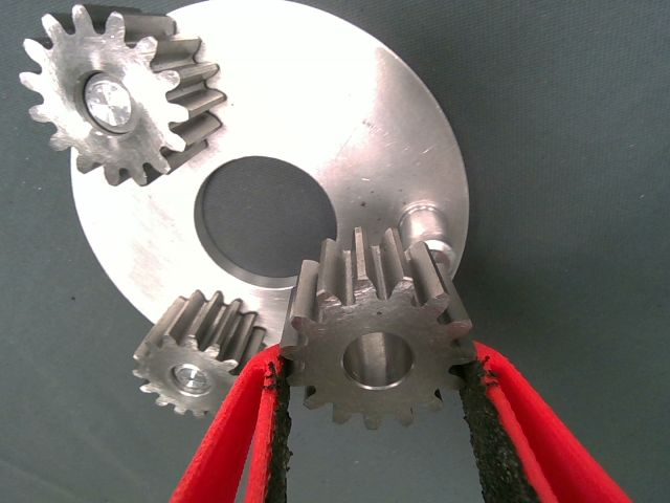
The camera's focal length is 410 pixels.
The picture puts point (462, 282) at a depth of fifteen centimetres.
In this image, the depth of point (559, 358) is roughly seventeen centimetres.
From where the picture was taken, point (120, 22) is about nine centimetres away.
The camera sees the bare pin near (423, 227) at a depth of twelve centimetres.
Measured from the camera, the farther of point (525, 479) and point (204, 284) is point (204, 284).
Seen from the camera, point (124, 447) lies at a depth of twenty-two centimetres.
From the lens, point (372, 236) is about fourteen centimetres away.
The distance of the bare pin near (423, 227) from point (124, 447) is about twenty-one centimetres.
